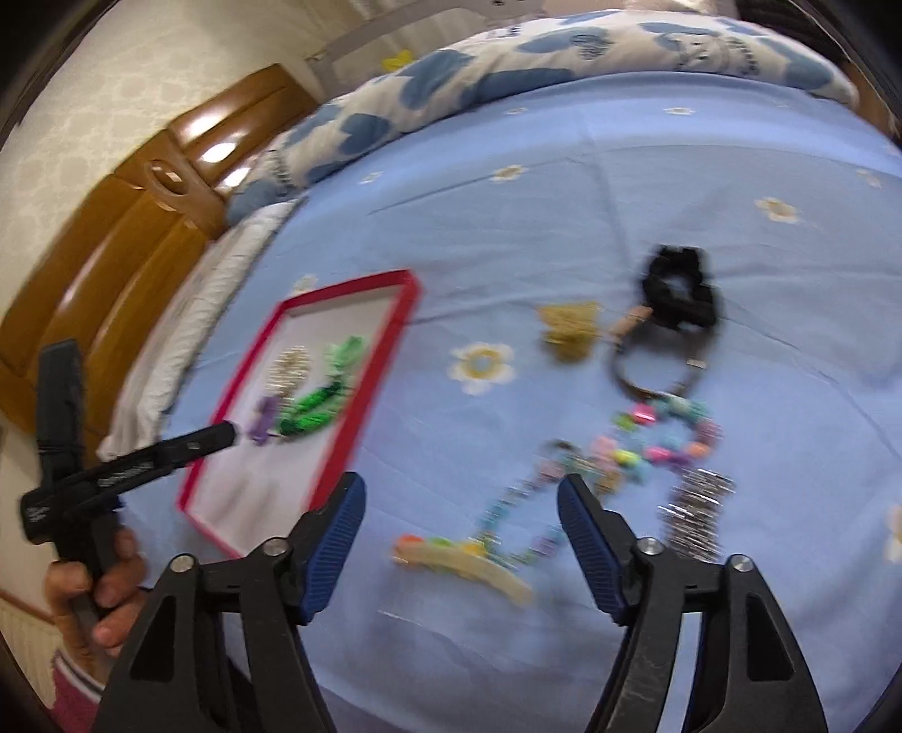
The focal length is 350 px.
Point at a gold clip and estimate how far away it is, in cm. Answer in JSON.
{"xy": [567, 333], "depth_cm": 20.7}
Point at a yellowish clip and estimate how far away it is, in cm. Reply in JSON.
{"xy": [468, 561], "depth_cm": 16.3}
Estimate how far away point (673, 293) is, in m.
0.18
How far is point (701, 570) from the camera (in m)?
0.06
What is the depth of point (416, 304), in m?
0.32
